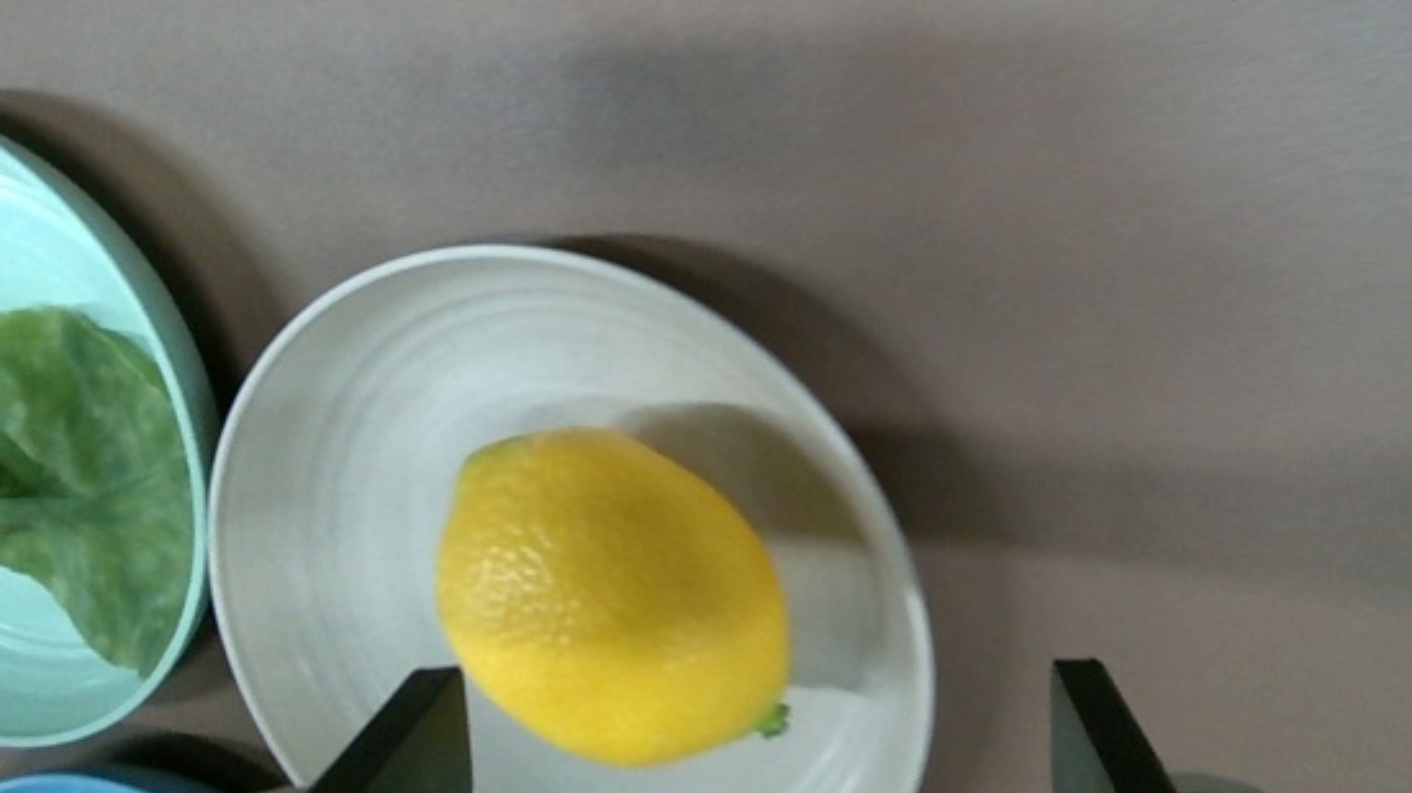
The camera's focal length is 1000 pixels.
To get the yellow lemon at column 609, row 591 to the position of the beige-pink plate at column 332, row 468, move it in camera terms 0.090 meters to the left, 0.013 meters up and 0.071 meters forward.
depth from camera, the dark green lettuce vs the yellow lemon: farther
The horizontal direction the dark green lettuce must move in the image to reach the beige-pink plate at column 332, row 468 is right.
